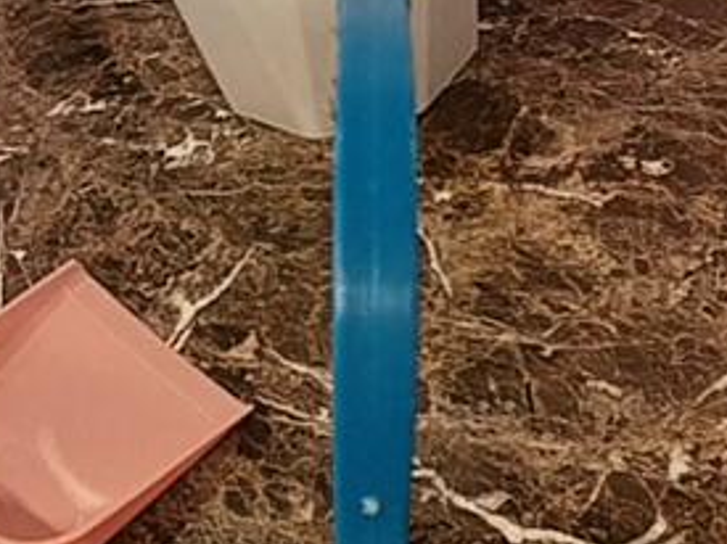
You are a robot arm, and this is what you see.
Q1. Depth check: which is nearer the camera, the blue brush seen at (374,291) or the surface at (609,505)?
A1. The blue brush seen at (374,291).

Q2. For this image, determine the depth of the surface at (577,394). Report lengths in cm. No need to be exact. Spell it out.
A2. Thirty-seven centimetres.

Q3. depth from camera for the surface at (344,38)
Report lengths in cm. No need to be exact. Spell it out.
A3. Nine centimetres.

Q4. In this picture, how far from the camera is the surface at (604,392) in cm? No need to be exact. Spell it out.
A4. Thirty-seven centimetres.

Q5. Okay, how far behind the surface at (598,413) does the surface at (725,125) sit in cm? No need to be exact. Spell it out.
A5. Nine centimetres.

